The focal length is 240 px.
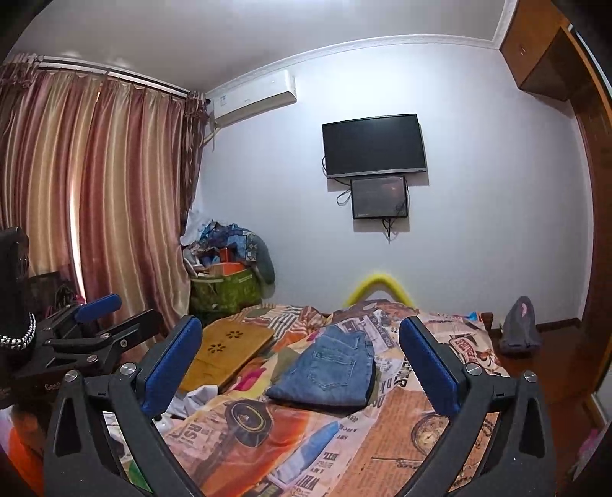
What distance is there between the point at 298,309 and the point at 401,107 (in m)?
1.59

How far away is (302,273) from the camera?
1912mm

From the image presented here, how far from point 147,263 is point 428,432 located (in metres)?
1.89

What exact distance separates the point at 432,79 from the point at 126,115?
245.0 cm

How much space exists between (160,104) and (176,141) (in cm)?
43.7

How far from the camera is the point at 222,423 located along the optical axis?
404 millimetres

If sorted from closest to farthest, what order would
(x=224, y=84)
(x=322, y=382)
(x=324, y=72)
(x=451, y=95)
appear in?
1. (x=322, y=382)
2. (x=451, y=95)
3. (x=324, y=72)
4. (x=224, y=84)

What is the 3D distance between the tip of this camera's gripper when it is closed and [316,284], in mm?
1765

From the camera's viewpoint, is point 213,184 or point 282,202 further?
point 213,184

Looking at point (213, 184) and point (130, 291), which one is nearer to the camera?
point (130, 291)

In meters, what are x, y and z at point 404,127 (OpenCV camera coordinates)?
(0.734, -0.882, 1.365)

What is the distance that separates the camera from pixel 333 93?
61.76 inches

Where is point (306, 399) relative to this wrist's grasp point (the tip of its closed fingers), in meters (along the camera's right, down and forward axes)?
(0.015, 0.302, 0.348)

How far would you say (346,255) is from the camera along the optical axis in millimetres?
1750

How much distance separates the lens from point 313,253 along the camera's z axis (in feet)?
6.07

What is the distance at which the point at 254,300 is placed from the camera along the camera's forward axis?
1979 millimetres

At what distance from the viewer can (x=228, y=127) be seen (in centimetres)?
201.6

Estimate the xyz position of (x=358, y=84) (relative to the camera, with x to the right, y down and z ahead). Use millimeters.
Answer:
(467, -1334, 1476)

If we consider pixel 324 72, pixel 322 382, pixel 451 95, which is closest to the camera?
pixel 322 382

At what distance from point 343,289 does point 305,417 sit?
1.38 m

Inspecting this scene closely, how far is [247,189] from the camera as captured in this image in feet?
6.61

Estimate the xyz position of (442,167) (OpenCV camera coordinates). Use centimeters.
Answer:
(100.2, -60.3, 135.6)

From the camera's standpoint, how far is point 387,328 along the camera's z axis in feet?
2.67

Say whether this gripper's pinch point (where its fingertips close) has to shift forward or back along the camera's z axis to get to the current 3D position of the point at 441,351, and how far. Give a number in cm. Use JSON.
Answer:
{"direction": "back", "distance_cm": 3.9}

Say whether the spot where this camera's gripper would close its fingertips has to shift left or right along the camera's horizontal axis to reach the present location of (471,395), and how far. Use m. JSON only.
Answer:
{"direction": "right", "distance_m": 0.063}

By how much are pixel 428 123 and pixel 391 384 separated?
1669 millimetres

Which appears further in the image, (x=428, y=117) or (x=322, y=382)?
(x=428, y=117)
